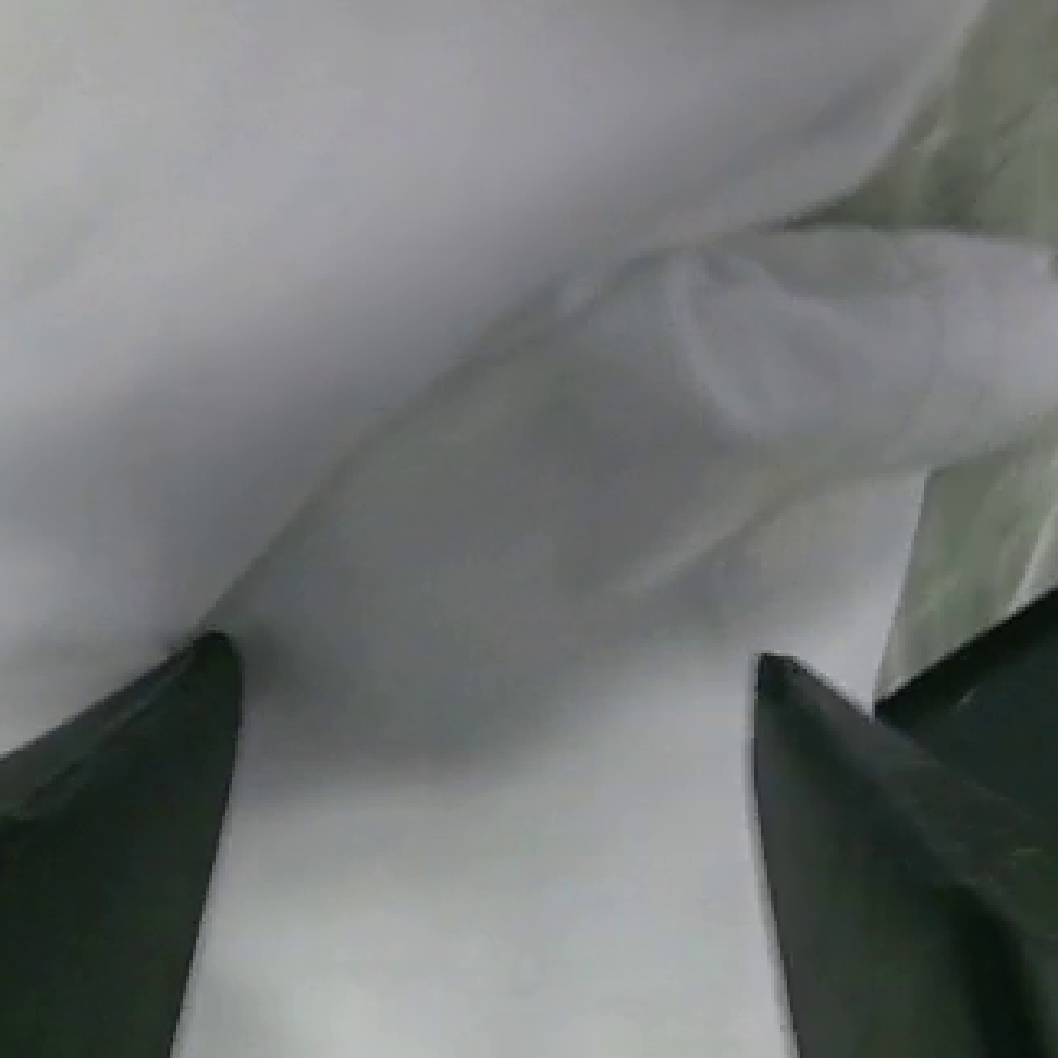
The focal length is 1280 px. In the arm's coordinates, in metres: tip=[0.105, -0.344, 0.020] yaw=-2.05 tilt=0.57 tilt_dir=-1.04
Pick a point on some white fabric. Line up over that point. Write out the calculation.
White fabric: at (34, 132)
Spot straight below the gripper: (474, 648)
Gap right in the image ≈ -0.042 m
Gap up in the image ≈ 0.062 m
Image right, in the arm's axes = (cos(yaw), sin(yaw)) = (cos(-2.05), sin(-2.05)) = (-0.461, -0.887)
Image up, in the arm's axes = (-sin(yaw), cos(yaw)) = (0.887, -0.461)
Move = gap right · image right + gap up · image up = -0.042 · (-0.461, -0.887) + 0.062 · (0.887, -0.461) = (0.074, 0.009) m
Goal = tip + move = (0.105, -0.344) + (0.074, 0.009) = (0.179, -0.335) m
Distance to move = √(0.074² + 0.009²) = 0.075 m
Lined up to begin with (within 0.02 m)? 0.075 ≥ 0.02, so no
